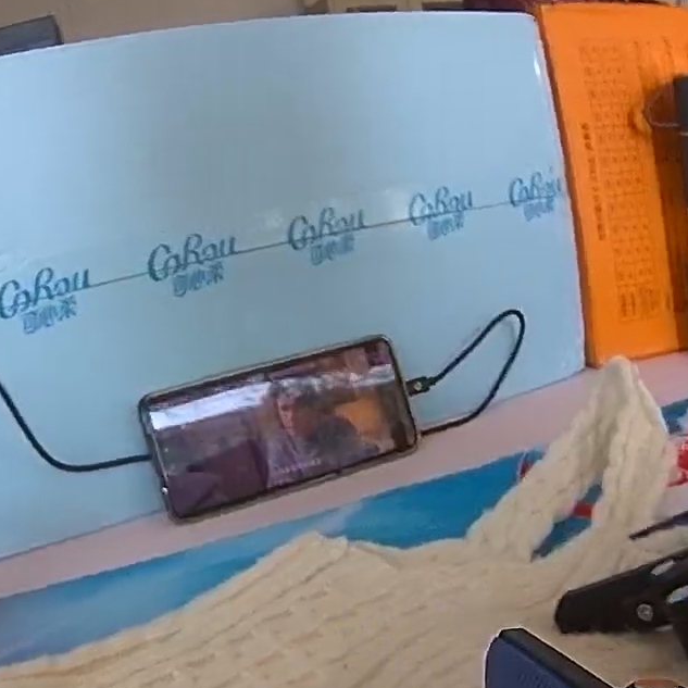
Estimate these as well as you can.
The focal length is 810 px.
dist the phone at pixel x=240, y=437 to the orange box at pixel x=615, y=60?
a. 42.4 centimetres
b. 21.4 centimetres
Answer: a
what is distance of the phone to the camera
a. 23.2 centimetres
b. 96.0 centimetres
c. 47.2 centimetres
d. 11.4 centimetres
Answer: c
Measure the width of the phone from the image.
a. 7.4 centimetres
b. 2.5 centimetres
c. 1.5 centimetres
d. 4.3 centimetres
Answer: a
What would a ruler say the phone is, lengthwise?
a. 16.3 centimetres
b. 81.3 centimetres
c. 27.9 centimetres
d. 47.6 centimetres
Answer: a
